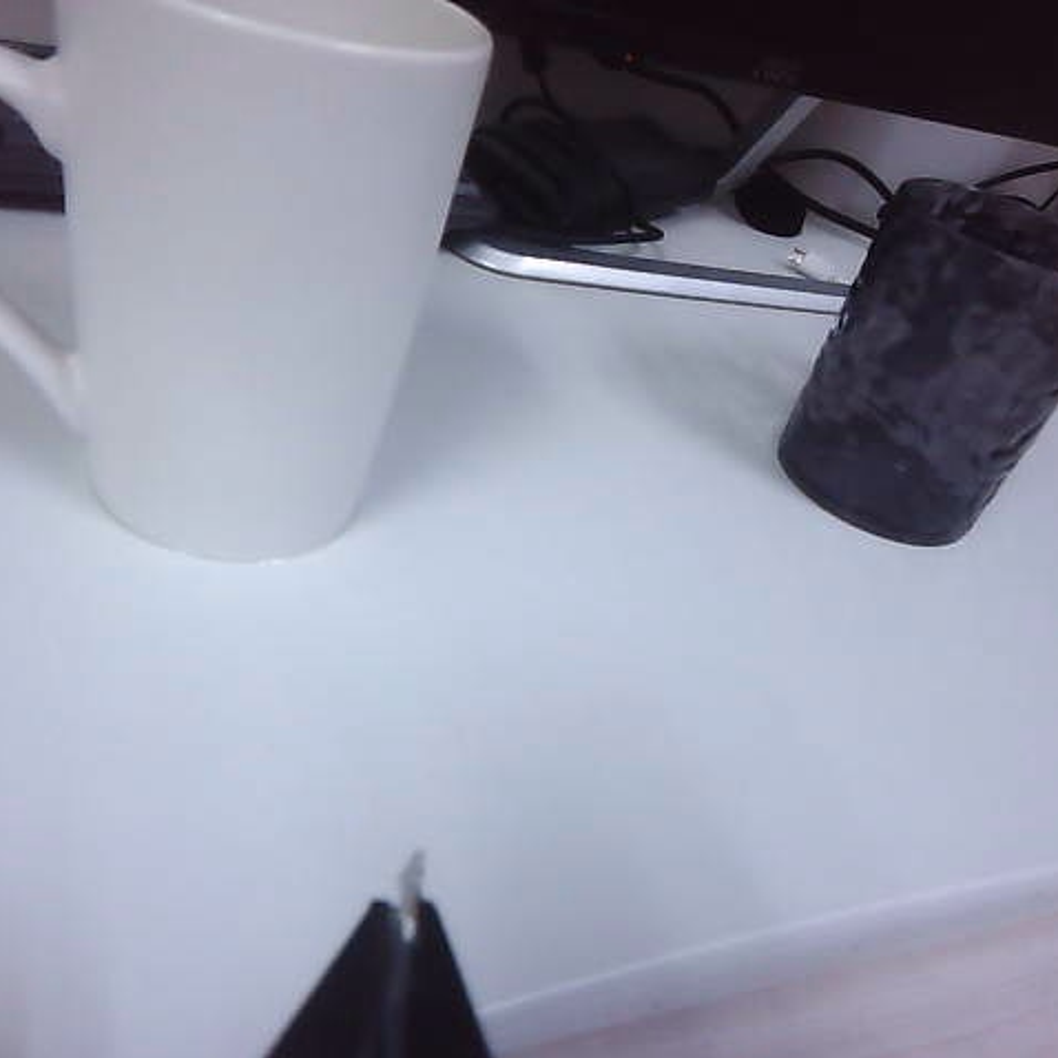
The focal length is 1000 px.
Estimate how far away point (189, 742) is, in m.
0.201
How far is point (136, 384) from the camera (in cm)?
21.9
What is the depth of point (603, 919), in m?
0.194
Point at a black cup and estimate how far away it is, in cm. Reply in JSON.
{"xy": [941, 368], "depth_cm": 30.4}
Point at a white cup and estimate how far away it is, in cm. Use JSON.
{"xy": [255, 268], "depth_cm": 19.7}
